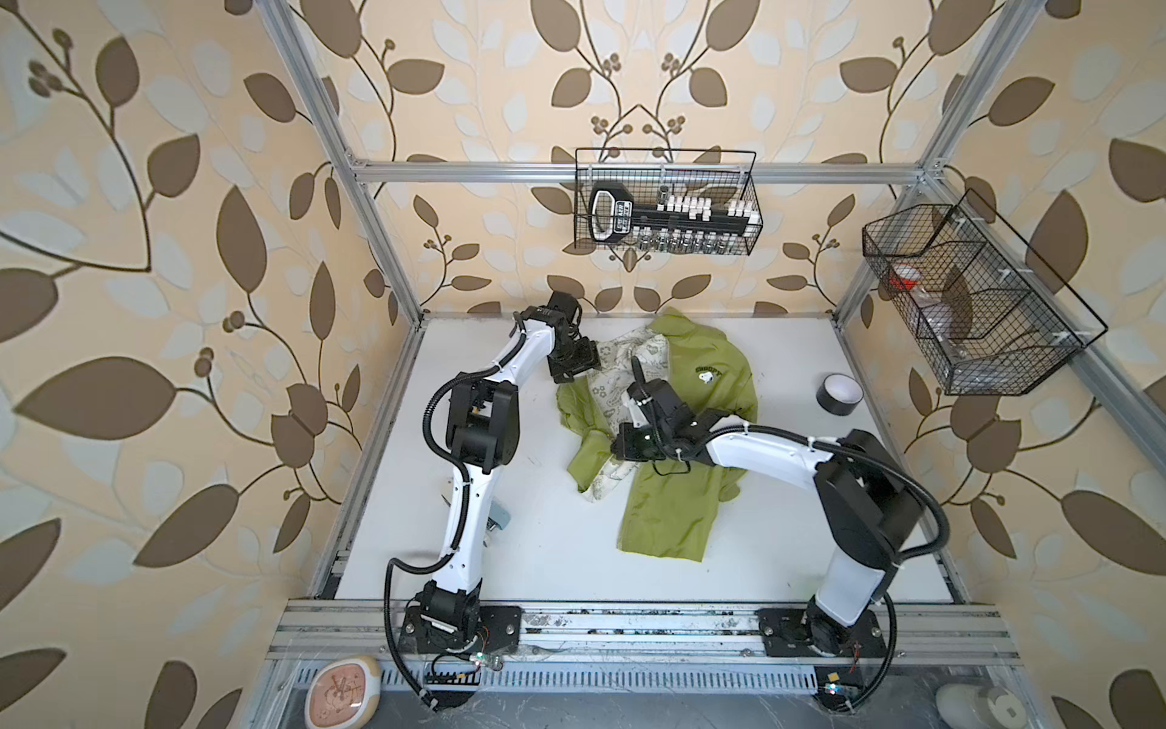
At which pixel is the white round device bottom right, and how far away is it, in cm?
(967, 706), 63.8 cm
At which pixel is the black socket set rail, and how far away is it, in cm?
(668, 223), 85.8 cm
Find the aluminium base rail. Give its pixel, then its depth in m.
(310, 630), 0.770 m
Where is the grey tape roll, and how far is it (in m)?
(839, 394), 1.077 m
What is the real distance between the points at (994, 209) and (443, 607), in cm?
110.6
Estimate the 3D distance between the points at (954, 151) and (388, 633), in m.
1.371
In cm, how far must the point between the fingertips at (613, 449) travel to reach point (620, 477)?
7.0
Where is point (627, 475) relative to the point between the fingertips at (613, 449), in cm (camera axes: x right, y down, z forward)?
3.1, 6.1, 3.5
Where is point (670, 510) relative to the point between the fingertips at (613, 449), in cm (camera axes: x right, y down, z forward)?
11.1, 11.3, -3.2
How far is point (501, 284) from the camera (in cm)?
118.9
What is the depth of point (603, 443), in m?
0.898
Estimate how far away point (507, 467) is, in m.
0.675
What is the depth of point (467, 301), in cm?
123.3
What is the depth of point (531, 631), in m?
0.766
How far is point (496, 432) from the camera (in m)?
0.630
